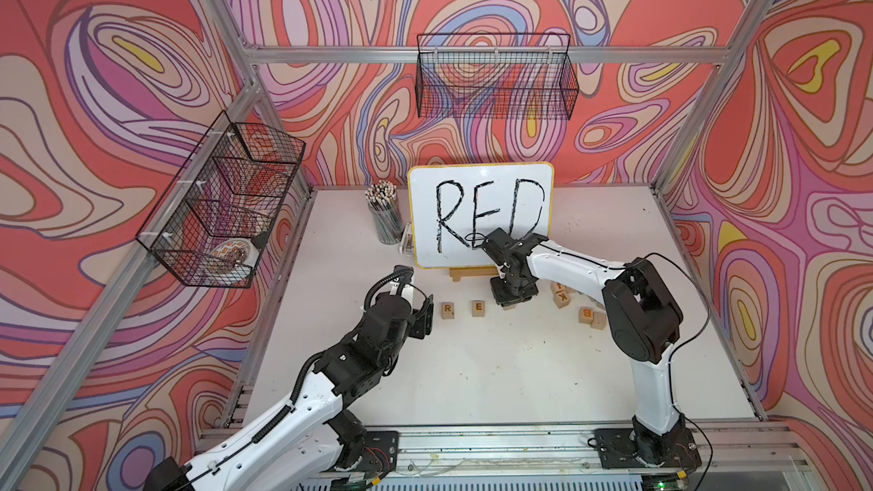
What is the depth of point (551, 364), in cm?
86.6
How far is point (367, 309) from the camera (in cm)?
58.2
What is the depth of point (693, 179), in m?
1.088
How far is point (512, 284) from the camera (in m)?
0.802
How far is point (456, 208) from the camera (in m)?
0.902
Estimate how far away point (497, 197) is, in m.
0.891
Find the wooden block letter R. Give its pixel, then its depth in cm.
(448, 310), 91.8 cm
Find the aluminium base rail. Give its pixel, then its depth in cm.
(368, 465), 72.9 cm
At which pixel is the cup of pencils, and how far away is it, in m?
(382, 198), 0.947 m
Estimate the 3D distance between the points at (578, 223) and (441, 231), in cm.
45.2
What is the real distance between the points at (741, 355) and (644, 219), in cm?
43.0
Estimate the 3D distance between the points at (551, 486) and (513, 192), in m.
0.612
